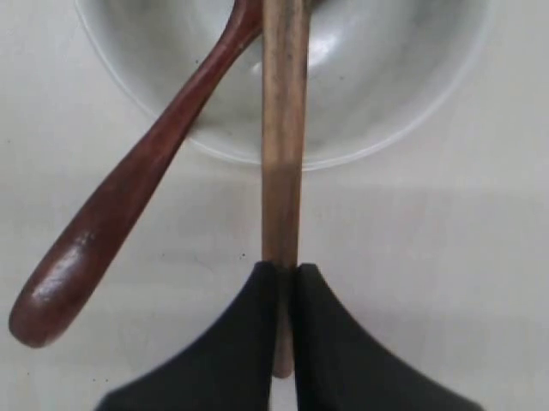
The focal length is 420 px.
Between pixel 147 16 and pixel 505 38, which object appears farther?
pixel 505 38

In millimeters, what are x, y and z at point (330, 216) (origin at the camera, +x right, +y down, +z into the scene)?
(26, 13, 193)

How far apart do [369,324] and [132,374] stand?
11.5 cm

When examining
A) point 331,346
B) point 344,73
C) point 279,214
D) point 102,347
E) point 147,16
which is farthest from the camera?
point 102,347

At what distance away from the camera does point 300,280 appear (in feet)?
0.345

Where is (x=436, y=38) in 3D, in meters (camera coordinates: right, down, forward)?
(0.054, -0.050, 0.142)

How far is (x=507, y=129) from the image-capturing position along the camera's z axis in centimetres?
18.8

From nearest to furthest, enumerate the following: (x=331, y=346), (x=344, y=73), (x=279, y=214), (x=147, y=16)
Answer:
1. (x=331, y=346)
2. (x=279, y=214)
3. (x=147, y=16)
4. (x=344, y=73)

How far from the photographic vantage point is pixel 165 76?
0.145 metres

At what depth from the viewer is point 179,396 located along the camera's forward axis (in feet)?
0.183

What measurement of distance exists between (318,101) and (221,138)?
0.176 feet

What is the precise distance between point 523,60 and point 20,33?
0.698ft

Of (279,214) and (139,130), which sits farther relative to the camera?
(139,130)

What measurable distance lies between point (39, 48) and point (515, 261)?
0.230m

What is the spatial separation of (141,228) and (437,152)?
0.449 feet

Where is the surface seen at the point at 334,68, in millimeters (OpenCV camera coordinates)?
(25, -50, 176)

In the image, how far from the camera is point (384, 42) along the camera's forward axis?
0.167m

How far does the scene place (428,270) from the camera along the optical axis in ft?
0.648

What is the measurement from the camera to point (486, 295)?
20.0cm

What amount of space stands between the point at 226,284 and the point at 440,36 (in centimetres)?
13.4

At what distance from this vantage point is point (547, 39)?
7.17 inches

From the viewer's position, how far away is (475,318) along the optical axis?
0.202 metres

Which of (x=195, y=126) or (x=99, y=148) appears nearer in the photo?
(x=195, y=126)
